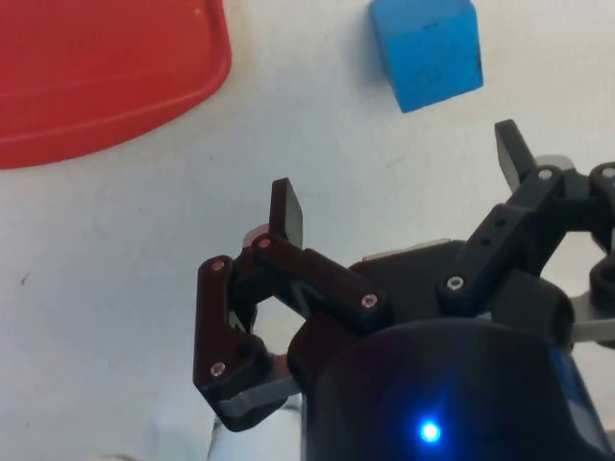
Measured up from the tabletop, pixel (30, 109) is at 0.6 inches.
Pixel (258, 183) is 0.0 inches above the tabletop.
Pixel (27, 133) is 1.1 inches above the tabletop.
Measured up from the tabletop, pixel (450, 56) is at 2.0 inches.
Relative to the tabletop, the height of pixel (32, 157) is 1.3 inches.
